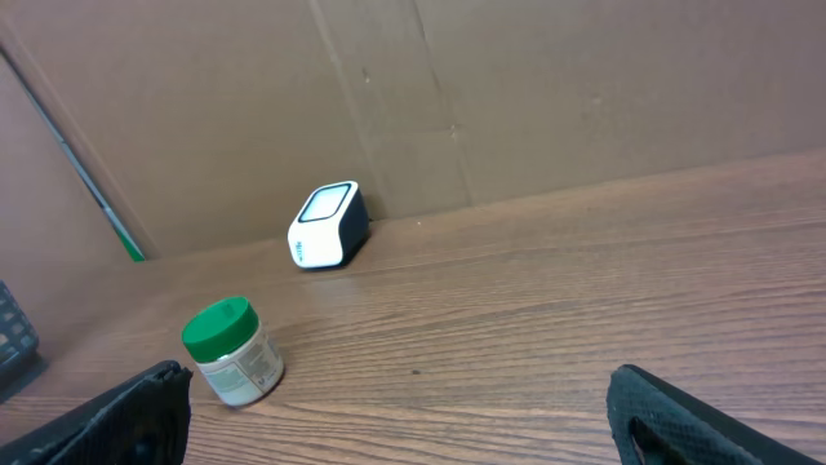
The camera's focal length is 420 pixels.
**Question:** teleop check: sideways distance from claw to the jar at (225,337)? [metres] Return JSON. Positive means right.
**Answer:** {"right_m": -0.163}

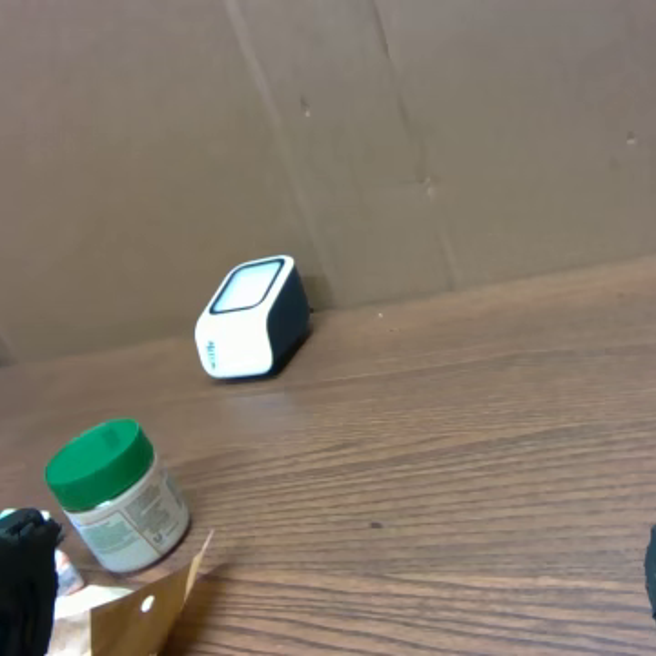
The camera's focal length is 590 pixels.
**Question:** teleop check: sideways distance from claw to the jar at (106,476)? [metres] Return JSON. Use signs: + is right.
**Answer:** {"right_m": -0.163}

